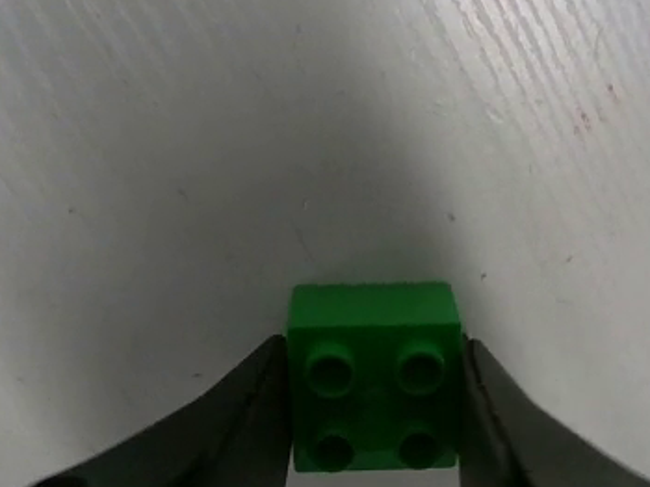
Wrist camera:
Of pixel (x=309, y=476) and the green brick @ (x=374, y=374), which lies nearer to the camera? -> green brick @ (x=374, y=374)
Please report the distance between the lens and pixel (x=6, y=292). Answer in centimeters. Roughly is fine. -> 15
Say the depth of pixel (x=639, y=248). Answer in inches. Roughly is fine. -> 6
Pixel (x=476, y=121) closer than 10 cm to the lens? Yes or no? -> No
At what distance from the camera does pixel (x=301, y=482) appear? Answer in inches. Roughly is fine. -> 6
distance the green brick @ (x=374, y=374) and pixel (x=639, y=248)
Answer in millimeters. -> 60
